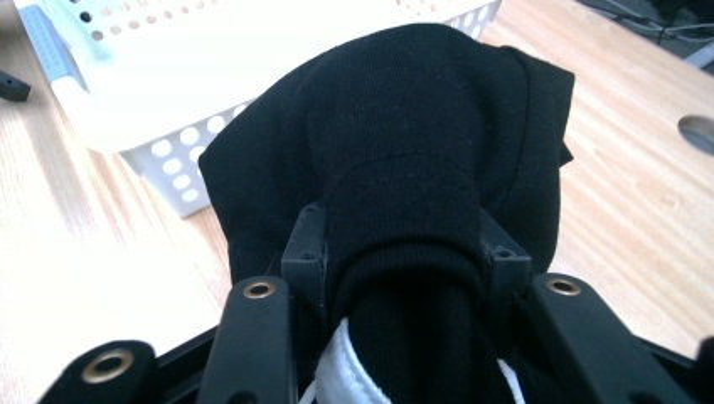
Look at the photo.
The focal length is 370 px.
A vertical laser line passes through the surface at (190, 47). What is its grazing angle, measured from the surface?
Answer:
90°
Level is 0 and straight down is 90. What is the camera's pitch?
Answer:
58°
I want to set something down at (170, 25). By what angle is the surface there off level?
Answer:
83°
